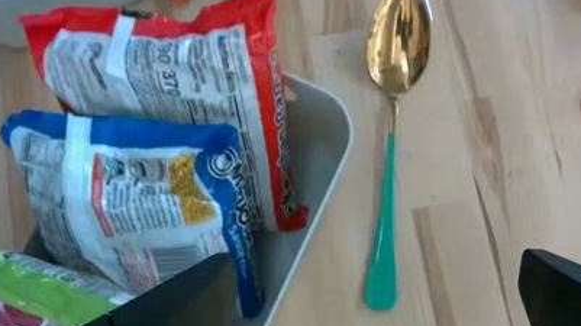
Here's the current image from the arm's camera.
Query: Estimate the camera's range to the surface at 299,122.
Result: Around 26.7 centimetres.
Query: In this picture, how far from the camera is the surface at 491,103?
Result: Roughly 30.0 centimetres.
Query: Between the surface at 491,103 and the surface at 328,103, how far is it?
Result: Best guess: 13.2 centimetres.
